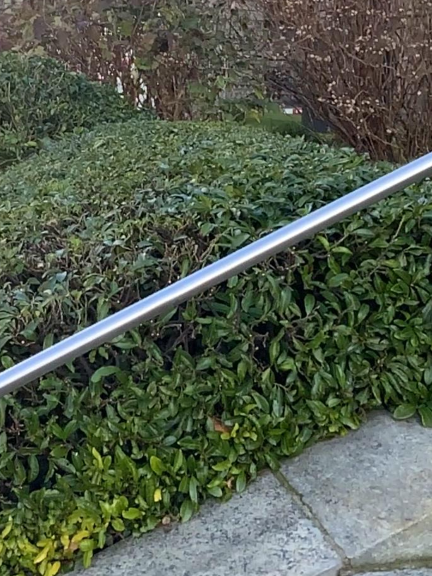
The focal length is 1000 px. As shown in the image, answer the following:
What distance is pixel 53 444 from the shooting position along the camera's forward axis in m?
2.95

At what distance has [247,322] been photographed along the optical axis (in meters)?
2.99

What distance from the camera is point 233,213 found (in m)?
3.46

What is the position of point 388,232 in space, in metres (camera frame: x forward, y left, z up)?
(3.12, -0.53, 0.17)

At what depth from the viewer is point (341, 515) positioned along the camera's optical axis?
2665 millimetres

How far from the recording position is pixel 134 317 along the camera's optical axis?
2.47 m

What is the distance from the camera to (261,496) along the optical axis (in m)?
2.89

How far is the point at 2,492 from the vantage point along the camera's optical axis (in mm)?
3139

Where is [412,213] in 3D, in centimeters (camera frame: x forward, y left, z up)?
(316, -62, 23)

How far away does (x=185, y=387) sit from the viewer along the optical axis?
2943mm

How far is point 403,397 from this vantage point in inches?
122
